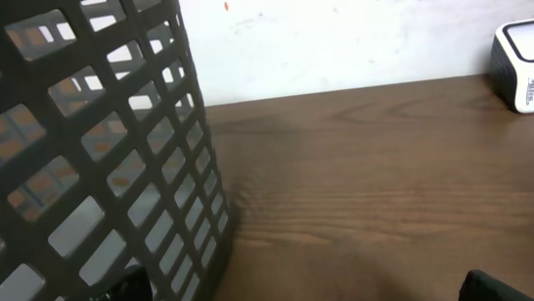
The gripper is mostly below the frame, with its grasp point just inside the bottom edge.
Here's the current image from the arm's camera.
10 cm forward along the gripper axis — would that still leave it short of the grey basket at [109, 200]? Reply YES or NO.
NO.
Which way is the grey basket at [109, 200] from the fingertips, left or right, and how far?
Estimate: 0.093 m to the left.
